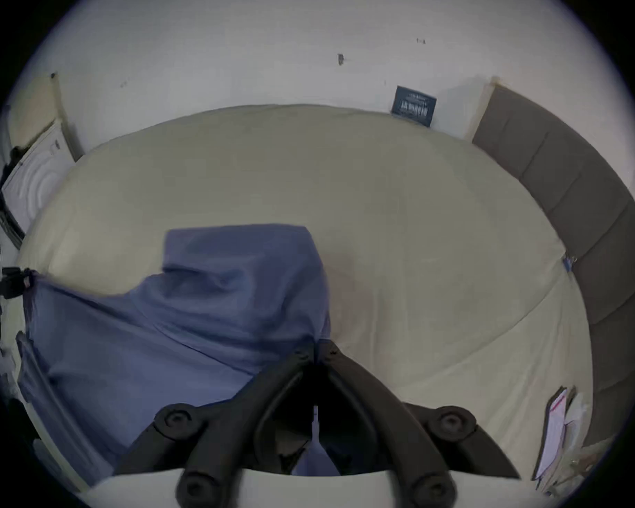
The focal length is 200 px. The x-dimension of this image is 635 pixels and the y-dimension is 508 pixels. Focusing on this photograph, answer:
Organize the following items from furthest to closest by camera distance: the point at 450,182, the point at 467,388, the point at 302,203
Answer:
the point at 450,182, the point at 302,203, the point at 467,388

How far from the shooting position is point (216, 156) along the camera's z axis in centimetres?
29.8

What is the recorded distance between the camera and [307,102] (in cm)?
58.9

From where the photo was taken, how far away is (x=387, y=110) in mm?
595

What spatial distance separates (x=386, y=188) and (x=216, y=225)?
230 mm

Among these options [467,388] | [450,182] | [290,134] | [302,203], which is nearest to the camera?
[467,388]

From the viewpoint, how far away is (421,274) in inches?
7.27

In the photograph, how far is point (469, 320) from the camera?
0.156 meters

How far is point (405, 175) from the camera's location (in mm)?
291

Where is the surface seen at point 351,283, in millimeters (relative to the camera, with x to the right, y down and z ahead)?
(31, 27, 176)

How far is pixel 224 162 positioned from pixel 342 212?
0.223m

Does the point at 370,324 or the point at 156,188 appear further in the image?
the point at 156,188

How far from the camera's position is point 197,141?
34.6 centimetres

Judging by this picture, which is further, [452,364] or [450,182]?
[450,182]

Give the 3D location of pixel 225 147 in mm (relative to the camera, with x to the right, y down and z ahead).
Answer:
(-180, -207, 320)

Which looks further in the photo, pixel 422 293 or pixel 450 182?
pixel 450 182

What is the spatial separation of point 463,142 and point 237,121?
753 millimetres

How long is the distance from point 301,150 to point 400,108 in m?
0.582

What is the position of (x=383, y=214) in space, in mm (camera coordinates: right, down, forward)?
(82, -48, 230)

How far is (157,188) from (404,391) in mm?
419

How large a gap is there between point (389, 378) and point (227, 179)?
1.008 ft

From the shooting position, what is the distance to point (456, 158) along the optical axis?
0.381 m

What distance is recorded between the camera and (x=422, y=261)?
19.4 cm
